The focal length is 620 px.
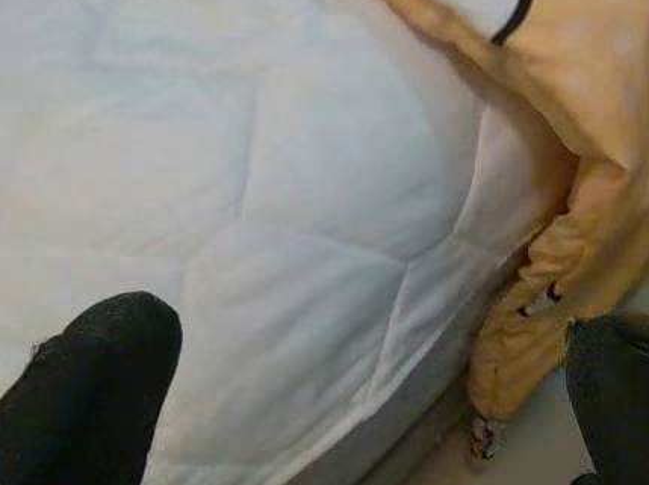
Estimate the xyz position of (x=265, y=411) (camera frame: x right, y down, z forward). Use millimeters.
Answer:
(-29, 82, 296)

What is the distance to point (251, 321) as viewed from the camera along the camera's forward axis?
11.42 inches

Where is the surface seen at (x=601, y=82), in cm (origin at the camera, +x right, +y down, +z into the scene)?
(13.5, -7.8, 30.8)

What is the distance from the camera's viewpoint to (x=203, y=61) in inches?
13.17

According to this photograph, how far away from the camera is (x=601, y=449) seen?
8.8cm

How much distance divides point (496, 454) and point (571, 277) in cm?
53.5

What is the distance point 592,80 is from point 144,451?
11.51 inches

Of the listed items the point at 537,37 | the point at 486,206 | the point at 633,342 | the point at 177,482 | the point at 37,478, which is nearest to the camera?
the point at 37,478

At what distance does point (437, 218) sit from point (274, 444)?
0.15 metres

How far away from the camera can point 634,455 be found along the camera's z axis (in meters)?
0.08

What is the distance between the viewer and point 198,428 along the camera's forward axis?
280 mm

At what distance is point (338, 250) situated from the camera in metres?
0.31

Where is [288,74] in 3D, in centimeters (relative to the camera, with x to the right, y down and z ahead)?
(-1.9, -8.7, 33.0)

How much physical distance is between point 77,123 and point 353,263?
0.514 ft

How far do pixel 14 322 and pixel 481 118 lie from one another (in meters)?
0.26

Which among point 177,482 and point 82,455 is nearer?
point 82,455

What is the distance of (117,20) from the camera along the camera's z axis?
35.3 centimetres

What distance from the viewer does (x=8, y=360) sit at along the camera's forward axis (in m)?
0.26

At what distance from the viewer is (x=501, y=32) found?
0.31 m

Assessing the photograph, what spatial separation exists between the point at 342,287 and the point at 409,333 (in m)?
0.06

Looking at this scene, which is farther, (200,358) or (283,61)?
(283,61)

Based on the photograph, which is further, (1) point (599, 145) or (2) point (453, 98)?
(2) point (453, 98)

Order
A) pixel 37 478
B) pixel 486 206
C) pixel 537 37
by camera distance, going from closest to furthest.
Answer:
pixel 37 478
pixel 537 37
pixel 486 206
